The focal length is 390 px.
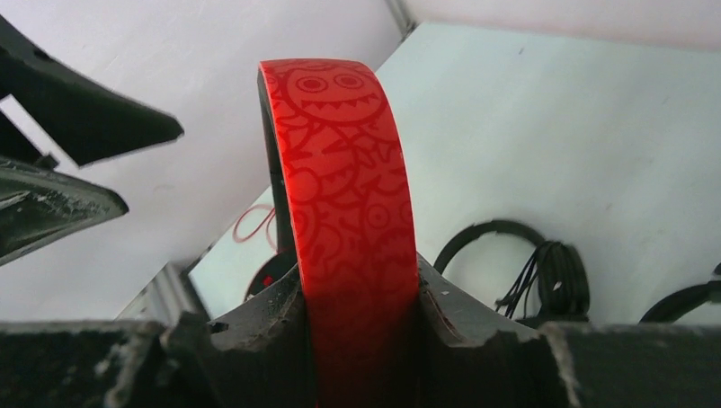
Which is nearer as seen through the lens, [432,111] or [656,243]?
[656,243]

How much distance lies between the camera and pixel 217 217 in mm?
815

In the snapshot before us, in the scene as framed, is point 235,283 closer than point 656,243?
No

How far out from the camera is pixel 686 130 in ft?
1.395

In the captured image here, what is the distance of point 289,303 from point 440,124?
0.571m

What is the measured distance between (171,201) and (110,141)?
551 millimetres

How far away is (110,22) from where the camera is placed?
1.900ft

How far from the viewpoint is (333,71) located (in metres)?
0.118

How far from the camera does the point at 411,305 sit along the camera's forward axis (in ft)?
0.335

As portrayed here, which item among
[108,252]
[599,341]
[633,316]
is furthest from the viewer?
[108,252]

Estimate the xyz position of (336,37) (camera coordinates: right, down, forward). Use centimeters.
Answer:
(-4.9, -34.5, 80.3)

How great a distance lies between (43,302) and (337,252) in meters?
0.823

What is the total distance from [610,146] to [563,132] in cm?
6.0

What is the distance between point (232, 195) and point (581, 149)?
64.1cm

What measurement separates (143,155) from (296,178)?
695 mm

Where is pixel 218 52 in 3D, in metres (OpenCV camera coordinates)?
(-0.251, -0.267, 0.684)

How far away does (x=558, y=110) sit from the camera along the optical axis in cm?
52.5

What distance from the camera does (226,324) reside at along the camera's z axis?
7.7cm

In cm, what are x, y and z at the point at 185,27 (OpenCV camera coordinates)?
(-28.8, -29.1, 63.9)

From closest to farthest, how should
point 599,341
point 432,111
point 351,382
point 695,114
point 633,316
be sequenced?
point 599,341 → point 351,382 → point 633,316 → point 695,114 → point 432,111

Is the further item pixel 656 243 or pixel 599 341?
pixel 656 243

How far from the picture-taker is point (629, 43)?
1.730 feet

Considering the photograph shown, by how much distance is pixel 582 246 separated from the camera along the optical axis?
1.357ft
